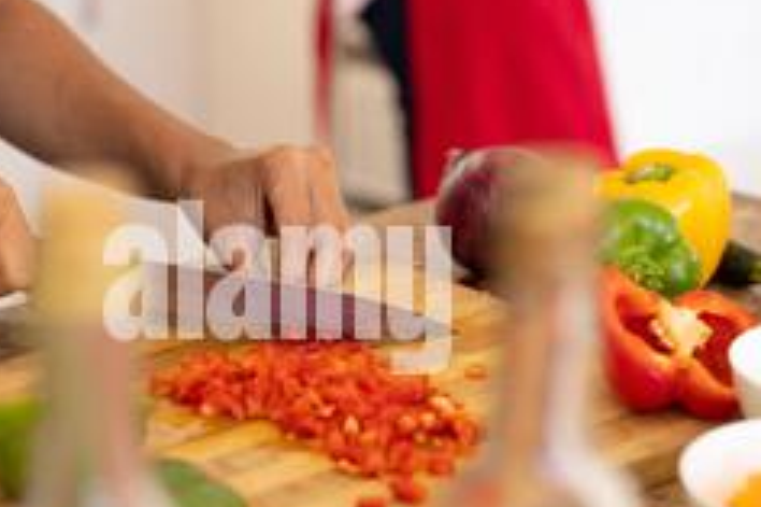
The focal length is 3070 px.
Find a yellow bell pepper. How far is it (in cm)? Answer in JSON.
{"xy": [681, 198], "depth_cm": 172.1}
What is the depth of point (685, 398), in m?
1.531
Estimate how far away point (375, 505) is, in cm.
140.1
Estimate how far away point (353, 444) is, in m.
1.461
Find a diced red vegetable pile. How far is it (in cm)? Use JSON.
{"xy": [333, 411], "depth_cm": 149.4}
